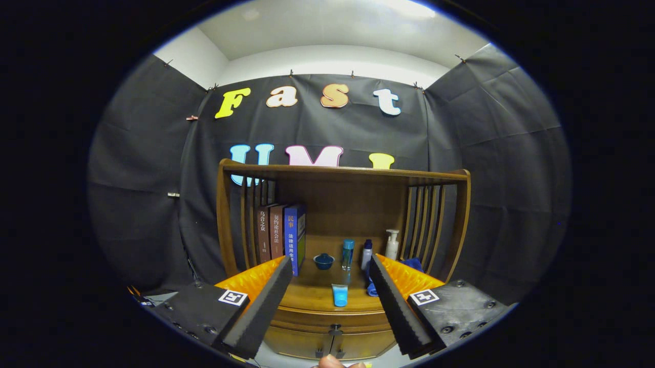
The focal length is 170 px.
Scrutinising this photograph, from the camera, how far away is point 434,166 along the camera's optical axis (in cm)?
95.9

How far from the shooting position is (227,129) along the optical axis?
39.15 inches

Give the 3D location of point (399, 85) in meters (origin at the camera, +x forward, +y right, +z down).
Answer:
(1.063, 0.583, -0.944)

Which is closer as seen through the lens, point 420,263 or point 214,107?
point 420,263

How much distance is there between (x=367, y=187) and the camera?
0.62 metres

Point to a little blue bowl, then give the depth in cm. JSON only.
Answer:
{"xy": [323, 261], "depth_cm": 52.8}

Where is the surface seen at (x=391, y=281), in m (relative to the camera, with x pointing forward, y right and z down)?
(0.090, 0.043, 0.075)

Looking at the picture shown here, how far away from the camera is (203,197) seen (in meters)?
0.95

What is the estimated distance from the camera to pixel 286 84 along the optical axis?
1.05m

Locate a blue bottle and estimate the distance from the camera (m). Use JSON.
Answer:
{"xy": [347, 254], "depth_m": 0.526}

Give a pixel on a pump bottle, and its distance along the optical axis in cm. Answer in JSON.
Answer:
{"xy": [392, 244], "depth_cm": 51.7}

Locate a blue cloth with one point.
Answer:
[372, 287]

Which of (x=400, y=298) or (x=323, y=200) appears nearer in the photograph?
(x=400, y=298)

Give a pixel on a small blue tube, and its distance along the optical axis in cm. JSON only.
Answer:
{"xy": [339, 295], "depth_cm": 34.8}

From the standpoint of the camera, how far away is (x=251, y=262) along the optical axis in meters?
0.41

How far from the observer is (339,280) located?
451mm

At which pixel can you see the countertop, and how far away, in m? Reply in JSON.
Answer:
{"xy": [317, 294], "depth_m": 0.367}

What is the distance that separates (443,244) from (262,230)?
964mm

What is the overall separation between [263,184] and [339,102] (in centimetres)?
86.9

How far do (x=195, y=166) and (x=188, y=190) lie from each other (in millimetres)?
210

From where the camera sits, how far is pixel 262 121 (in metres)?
1.01

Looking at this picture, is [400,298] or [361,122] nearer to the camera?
[400,298]

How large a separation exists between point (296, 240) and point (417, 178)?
1.257ft
